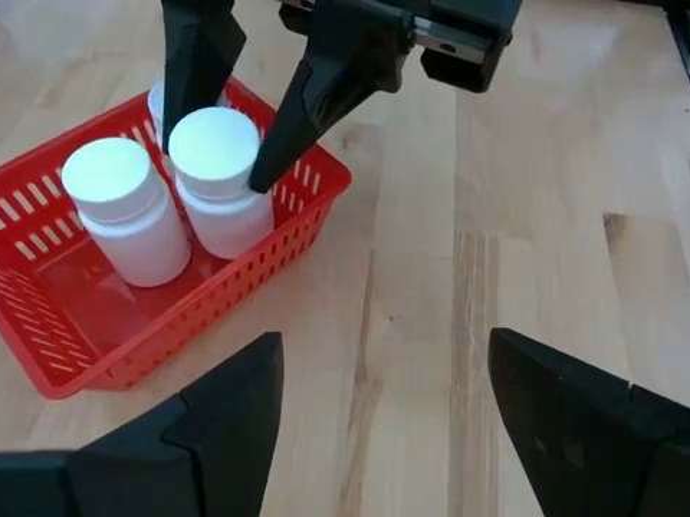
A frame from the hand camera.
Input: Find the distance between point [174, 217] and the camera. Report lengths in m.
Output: Roughly 0.218 metres.
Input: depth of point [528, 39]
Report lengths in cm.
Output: The depth is 38.0 centimetres.
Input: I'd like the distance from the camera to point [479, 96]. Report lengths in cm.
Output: Around 34.0 centimetres.
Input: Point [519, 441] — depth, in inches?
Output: Close to 3.6 inches.
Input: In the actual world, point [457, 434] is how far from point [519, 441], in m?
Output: That's roughly 0.136 metres.
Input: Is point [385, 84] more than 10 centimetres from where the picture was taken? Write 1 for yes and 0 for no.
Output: 1
